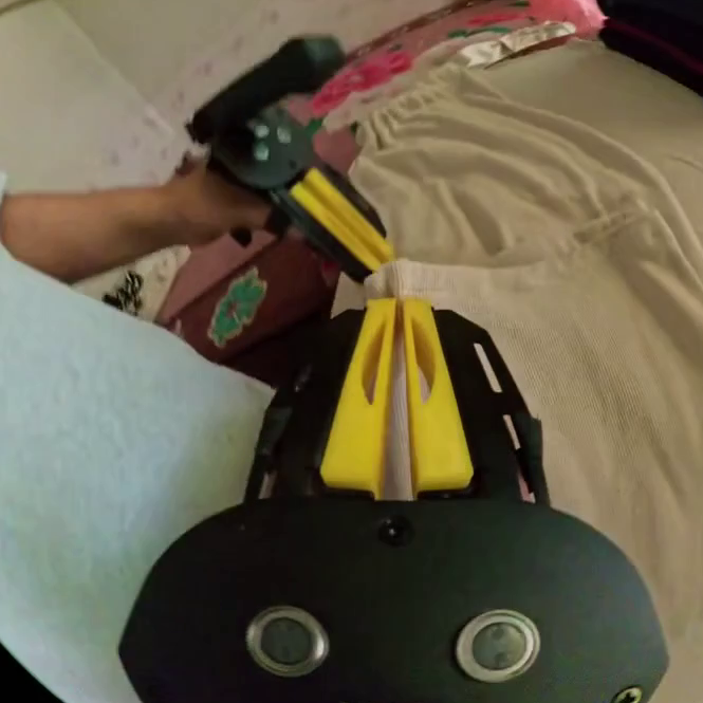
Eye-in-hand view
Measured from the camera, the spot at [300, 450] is 71 mm away.
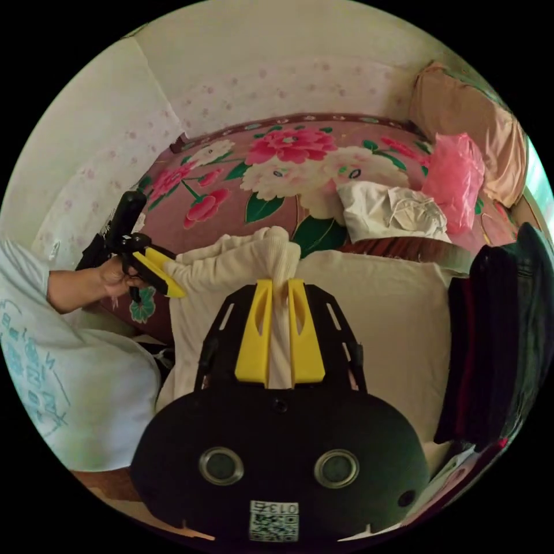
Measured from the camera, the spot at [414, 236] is 312 mm away.
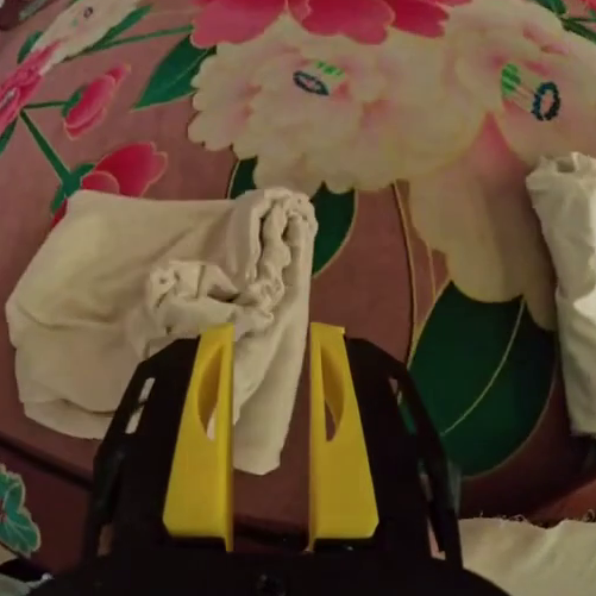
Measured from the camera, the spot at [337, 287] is 326 mm away.
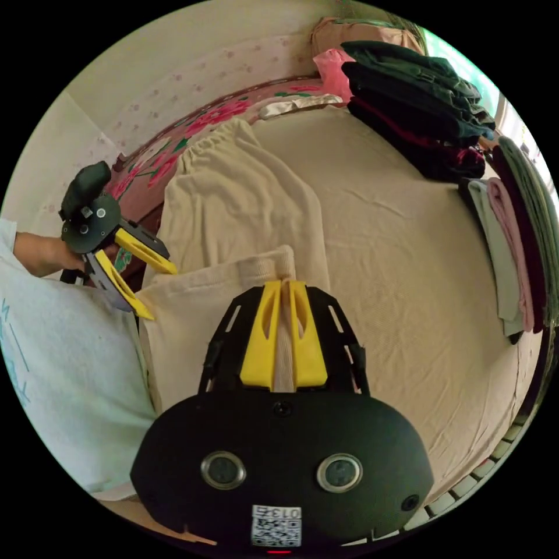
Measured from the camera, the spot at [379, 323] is 201 mm away.
